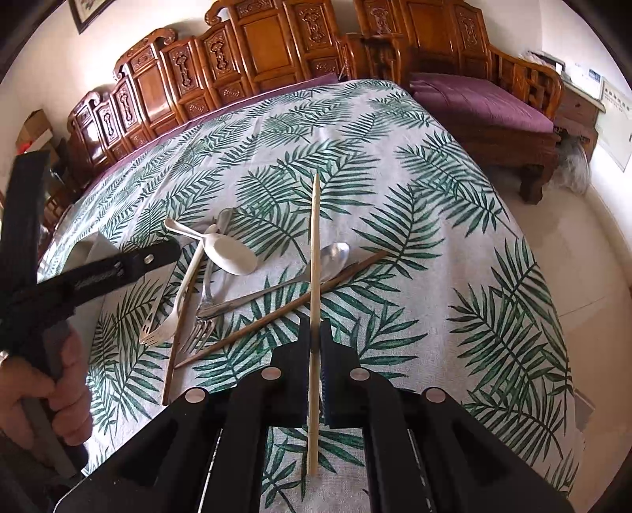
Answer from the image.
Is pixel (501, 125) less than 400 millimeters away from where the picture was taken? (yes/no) No.
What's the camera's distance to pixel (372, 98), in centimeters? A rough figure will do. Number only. 39
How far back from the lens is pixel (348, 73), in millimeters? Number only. 682
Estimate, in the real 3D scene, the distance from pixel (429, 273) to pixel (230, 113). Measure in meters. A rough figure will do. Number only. 0.61
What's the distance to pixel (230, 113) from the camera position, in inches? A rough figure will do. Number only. 20
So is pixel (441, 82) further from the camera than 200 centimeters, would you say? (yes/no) No.
